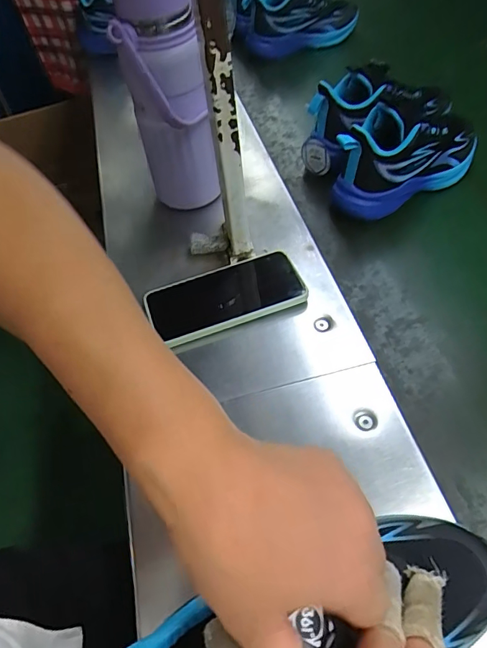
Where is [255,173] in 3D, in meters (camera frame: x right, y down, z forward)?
(0.016, -0.204, 0.628)

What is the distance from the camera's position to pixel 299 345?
1.480 feet

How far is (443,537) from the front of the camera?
28.9 centimetres

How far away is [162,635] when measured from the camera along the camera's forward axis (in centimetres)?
23.7

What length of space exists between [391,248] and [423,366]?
170 mm

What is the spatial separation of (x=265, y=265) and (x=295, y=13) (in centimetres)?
59.1

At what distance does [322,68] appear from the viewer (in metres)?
0.89

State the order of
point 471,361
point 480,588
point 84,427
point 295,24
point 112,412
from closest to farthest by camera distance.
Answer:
1. point 112,412
2. point 480,588
3. point 471,361
4. point 295,24
5. point 84,427

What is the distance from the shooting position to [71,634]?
330 mm

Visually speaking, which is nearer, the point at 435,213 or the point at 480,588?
the point at 480,588

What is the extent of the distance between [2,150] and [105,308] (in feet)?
0.35

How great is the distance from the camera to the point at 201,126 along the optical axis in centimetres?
50.3

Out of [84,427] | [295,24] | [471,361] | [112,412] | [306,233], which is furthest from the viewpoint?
[84,427]

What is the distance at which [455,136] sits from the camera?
1.903 ft

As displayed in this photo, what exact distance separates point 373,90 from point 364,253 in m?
0.22

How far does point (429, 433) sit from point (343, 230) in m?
0.28

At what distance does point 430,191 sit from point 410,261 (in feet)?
0.42

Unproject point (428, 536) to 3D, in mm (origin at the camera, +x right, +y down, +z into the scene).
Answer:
(115, 133, 290)

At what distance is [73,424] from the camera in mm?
1473

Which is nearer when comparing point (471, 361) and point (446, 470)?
point (446, 470)

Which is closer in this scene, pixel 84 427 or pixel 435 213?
pixel 435 213

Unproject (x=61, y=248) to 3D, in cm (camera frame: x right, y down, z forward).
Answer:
(-7.9, -3.3, 20.2)

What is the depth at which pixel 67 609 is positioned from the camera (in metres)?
0.34
